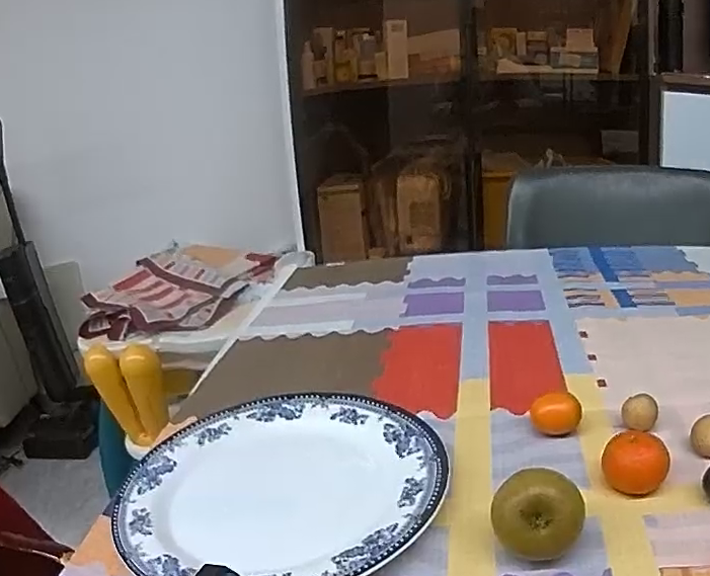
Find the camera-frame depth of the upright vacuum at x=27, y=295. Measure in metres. 1.81 m
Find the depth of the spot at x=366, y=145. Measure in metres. 1.54 m
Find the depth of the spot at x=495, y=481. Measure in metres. 0.36 m
